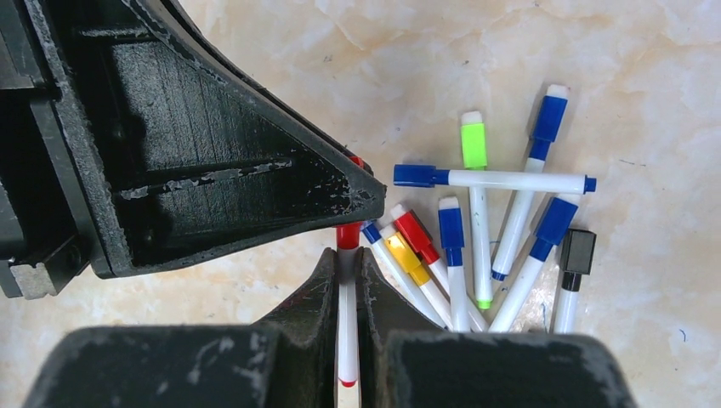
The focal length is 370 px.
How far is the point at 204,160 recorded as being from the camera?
0.346ft

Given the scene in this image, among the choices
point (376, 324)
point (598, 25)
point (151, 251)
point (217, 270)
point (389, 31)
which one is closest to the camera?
point (376, 324)

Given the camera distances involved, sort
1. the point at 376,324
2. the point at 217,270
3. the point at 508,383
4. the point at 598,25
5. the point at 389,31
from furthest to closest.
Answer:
the point at 217,270
the point at 389,31
the point at 598,25
the point at 376,324
the point at 508,383

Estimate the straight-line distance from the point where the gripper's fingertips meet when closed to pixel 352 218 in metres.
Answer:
0.029

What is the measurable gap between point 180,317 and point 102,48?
256mm

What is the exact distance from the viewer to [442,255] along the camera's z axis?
0.225 m

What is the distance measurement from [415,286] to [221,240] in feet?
0.466

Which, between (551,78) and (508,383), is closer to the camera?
(508,383)

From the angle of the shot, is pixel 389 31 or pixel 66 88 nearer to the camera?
pixel 66 88

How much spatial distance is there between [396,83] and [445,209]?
0.274ft

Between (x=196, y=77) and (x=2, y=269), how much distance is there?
0.062 m

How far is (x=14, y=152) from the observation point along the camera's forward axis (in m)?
0.081

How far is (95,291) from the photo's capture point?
32.0cm

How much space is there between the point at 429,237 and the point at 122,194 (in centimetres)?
16.4

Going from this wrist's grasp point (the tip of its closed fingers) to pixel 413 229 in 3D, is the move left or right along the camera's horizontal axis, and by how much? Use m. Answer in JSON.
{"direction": "right", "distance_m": 0.035}

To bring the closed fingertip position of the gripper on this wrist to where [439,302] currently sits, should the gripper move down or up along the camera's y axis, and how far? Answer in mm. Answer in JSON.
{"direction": "down", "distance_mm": 37}

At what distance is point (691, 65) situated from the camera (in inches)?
7.17

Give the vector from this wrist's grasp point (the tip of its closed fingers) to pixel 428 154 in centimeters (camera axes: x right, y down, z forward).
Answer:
(4.5, -5.2, 7.6)

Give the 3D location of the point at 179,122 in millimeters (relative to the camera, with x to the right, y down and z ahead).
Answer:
(-50, -23, 100)

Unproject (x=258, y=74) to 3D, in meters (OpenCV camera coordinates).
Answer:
(-0.071, -0.092, 0.255)

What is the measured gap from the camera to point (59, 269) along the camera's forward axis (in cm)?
8.5

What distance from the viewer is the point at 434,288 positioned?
0.220 meters

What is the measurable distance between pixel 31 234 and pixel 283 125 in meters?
0.066

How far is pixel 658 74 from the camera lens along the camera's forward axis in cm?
18.6

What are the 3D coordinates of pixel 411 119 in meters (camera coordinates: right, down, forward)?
(0.031, -0.054, 0.226)

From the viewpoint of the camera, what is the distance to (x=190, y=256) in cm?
10.5

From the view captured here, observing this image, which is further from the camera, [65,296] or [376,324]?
[65,296]
